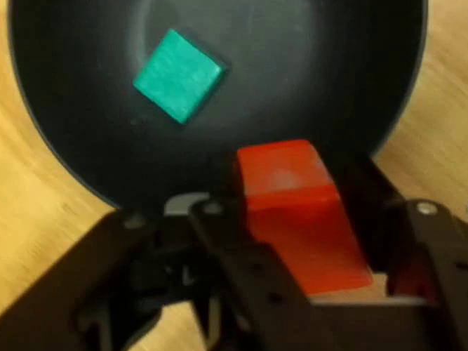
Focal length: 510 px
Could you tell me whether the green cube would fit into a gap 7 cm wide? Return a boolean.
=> True
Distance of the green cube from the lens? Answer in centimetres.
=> 26.4 cm
